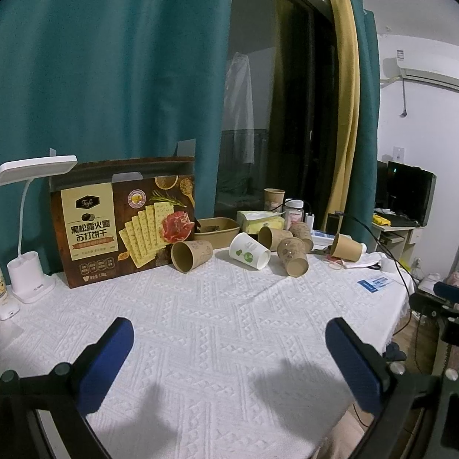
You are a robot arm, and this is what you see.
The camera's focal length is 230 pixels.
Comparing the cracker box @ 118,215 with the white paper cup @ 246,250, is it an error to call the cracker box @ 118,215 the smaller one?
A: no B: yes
B
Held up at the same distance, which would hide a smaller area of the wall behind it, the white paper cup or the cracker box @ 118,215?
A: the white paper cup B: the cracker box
A
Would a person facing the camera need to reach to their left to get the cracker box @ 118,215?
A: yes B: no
B
